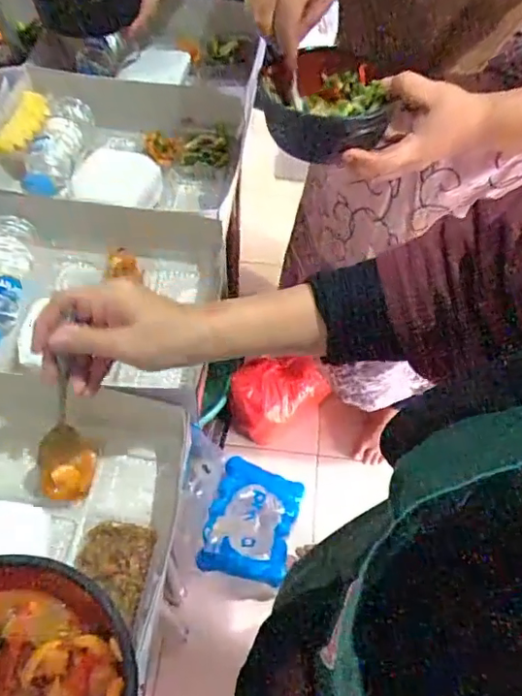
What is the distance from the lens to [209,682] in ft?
3.40

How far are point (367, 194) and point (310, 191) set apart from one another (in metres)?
0.12

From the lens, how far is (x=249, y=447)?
1323 mm

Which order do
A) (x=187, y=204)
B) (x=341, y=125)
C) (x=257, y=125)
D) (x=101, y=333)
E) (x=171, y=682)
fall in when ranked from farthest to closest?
1. (x=257, y=125)
2. (x=171, y=682)
3. (x=187, y=204)
4. (x=341, y=125)
5. (x=101, y=333)

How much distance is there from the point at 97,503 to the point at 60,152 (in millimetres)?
431

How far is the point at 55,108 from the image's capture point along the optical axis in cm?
68.2

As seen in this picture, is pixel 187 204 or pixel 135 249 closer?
pixel 135 249

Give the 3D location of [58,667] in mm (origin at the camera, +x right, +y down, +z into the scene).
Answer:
(-103, 162, 270)

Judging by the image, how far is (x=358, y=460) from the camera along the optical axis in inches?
53.15

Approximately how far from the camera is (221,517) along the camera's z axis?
1078 millimetres

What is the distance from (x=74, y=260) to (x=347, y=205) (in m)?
0.39

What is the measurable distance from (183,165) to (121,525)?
432mm

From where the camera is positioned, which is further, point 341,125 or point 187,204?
point 187,204

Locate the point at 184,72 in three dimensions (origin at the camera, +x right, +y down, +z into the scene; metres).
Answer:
(-0.109, -0.393, 0.800)

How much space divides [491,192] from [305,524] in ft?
2.85

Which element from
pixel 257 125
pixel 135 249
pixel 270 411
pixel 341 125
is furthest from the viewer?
pixel 257 125

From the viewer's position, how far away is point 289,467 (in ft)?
4.37

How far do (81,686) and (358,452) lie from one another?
114.2 cm

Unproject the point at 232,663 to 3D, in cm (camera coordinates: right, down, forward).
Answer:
(-5.7, 63.3, 106.8)

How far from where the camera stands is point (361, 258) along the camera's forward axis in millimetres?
808

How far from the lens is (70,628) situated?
0.946 feet

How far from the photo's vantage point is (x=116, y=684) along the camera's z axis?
0.856 feet

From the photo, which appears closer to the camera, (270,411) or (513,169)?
(513,169)
